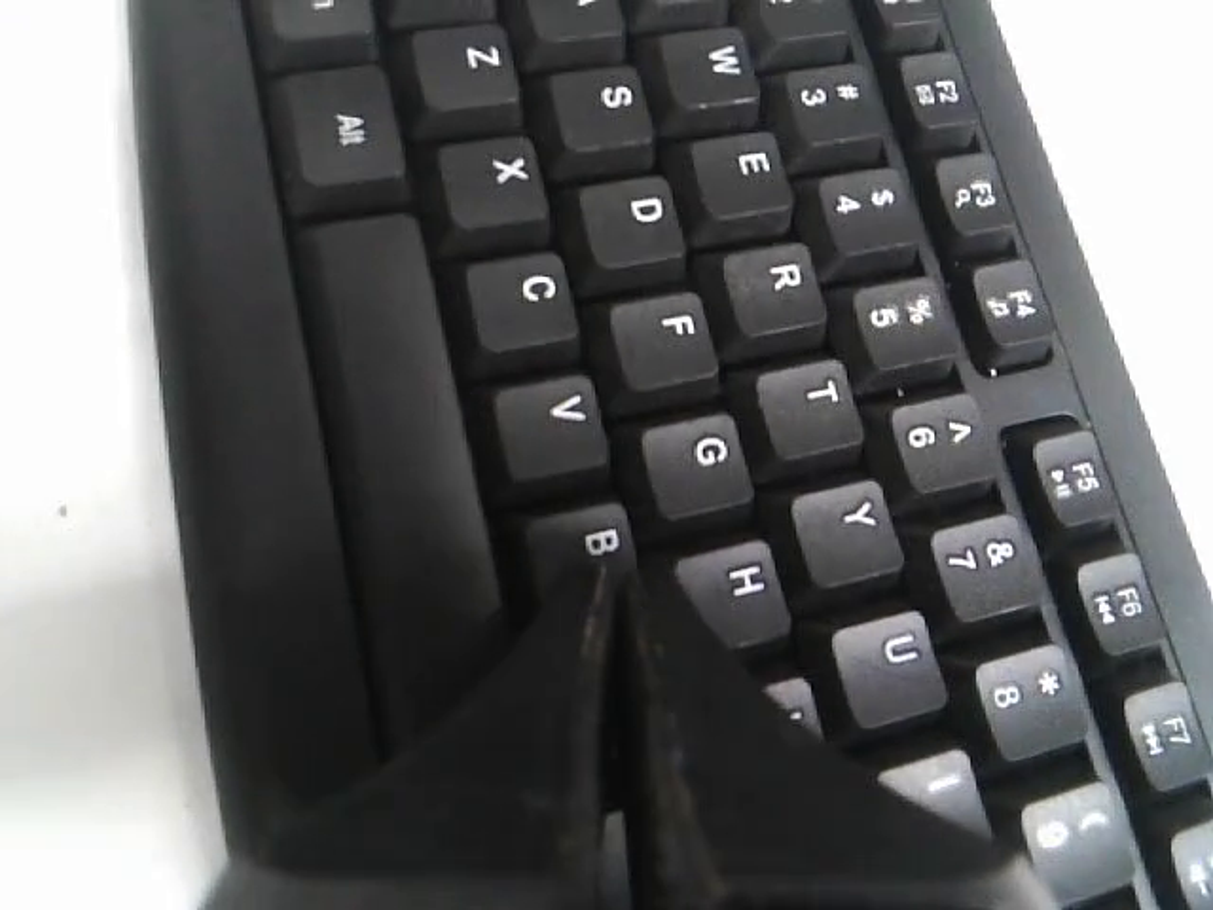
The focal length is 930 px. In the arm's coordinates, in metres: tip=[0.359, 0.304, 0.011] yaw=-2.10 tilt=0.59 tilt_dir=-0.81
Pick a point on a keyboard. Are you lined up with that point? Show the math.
Keyboard: at (696, 298)
Going straight down, the gripper lands at: (611, 676)
Error right in the picture ≈ 0.013 m
Error up in the picture ≈ 0.054 m
Picture right, in the arm's axes = (cos(yaw), sin(yaw)) = (cos(-2.10), sin(-2.10)) = (-0.505, -0.863)
Picture up, in the arm's axes = (-sin(yaw), cos(yaw)) = (0.863, -0.505)
Move = error right × picture right + error up × picture up = 0.013 × (-0.505, -0.863) + 0.054 × (0.863, -0.505) = (0.040, -0.038) m
Target = tip + move = (0.359, 0.304) + (0.040, -0.038) = (0.399, 0.266) m
Distance to move = √(0.040² + (-0.038)²) = 0.055 m
Lined up (within 0.02 m)? 0.055 ≥ 0.02, so no
